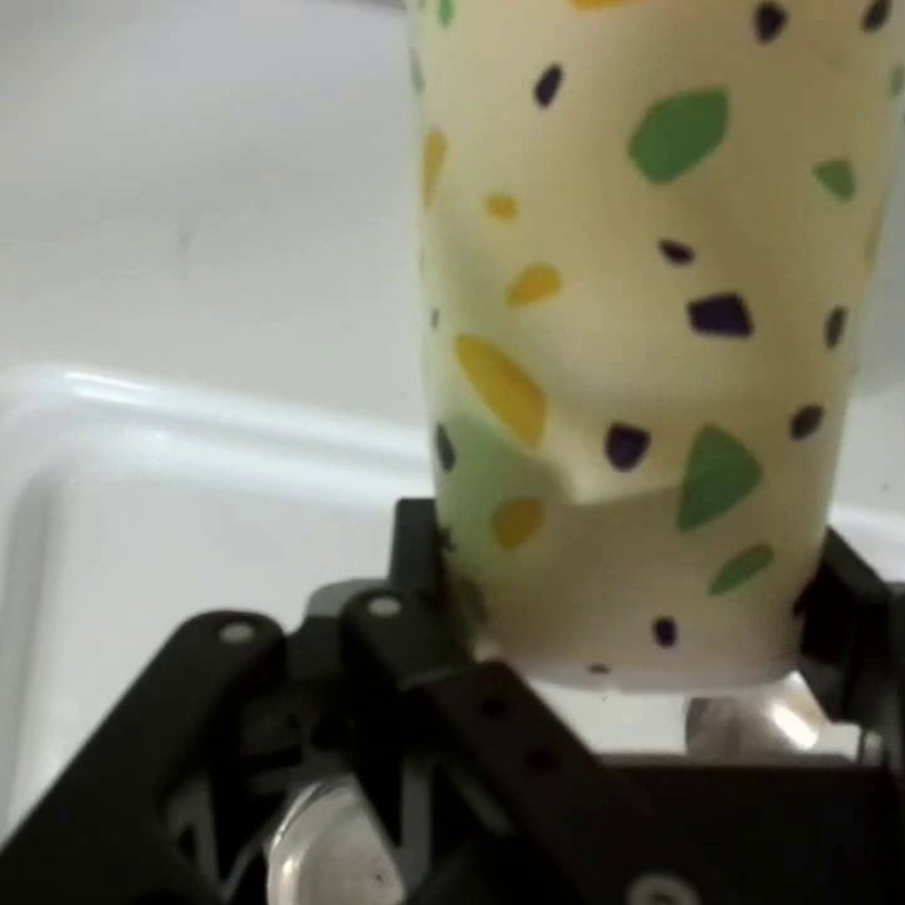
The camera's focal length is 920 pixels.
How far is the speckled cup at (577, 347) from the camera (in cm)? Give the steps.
Real span ≈ 6.3 cm
Endpoints: (426, 347), (857, 347)
Span in pixels = 857 − 426 = 431 px
Distance = focal length × real span / span in pixels = 920 × 6.3 / 431 = 13.4 cm
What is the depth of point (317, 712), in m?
0.115
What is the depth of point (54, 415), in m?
0.235
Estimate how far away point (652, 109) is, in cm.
11.5
